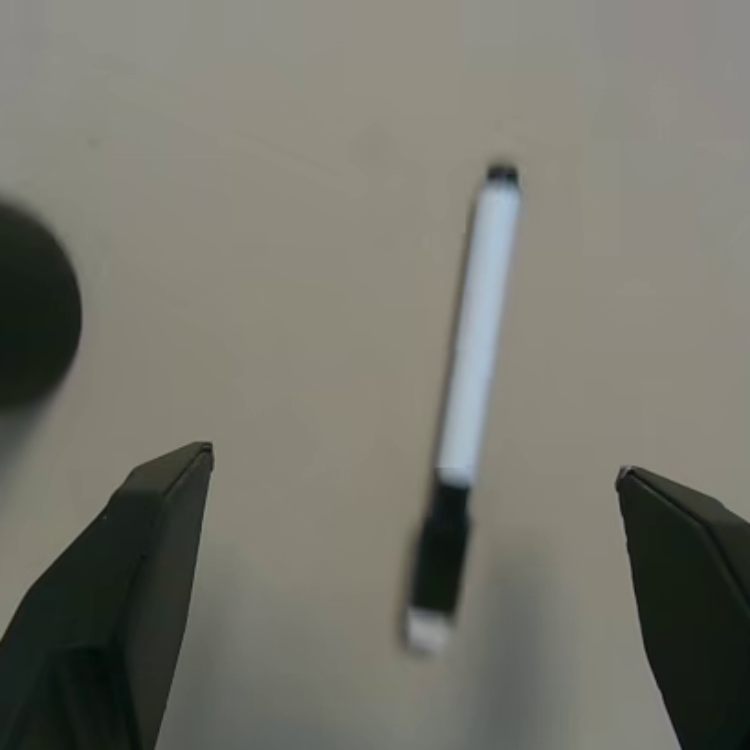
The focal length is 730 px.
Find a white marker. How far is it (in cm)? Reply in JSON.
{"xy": [497, 209], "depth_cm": 17.1}
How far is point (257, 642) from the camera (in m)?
0.208
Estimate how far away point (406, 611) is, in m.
0.194
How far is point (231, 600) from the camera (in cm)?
20.8
